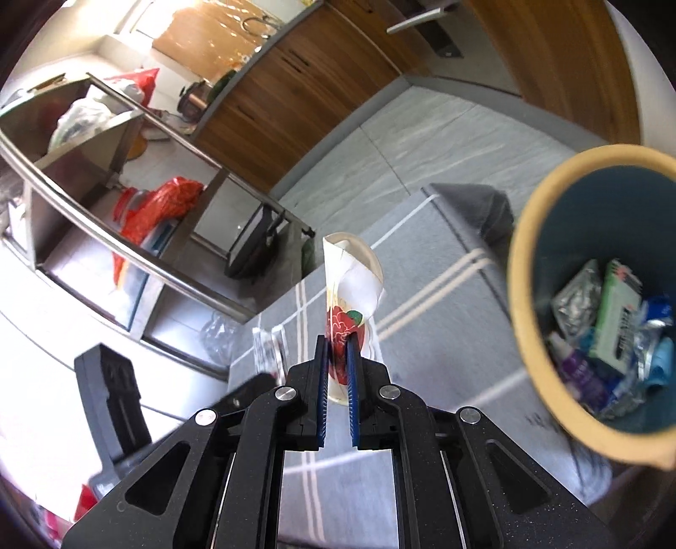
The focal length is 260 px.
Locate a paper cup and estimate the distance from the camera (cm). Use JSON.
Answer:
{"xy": [349, 296], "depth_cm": 12.4}

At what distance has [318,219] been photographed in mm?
1108

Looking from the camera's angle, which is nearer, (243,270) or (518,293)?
(518,293)

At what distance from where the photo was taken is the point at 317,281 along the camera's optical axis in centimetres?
42.3

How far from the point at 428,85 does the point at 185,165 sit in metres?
1.380

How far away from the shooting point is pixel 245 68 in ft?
3.442

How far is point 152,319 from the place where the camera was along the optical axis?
688 millimetres

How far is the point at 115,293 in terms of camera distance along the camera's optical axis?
52.9cm

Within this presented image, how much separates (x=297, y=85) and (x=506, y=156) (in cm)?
123.5

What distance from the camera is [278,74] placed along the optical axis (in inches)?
43.99

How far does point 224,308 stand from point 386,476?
45.2cm

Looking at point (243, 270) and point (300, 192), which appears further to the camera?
point (300, 192)

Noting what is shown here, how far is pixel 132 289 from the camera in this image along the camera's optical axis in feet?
1.522

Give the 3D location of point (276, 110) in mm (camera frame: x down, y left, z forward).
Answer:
(-1007, 365, 1281)

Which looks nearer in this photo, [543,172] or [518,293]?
[518,293]

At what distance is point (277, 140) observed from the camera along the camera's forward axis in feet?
4.676

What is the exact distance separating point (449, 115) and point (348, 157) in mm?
595

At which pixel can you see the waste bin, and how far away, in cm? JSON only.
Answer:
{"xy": [524, 321], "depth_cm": 14.3}

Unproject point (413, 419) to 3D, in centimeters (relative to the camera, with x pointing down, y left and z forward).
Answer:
(3.7, -2.0, 6.1)
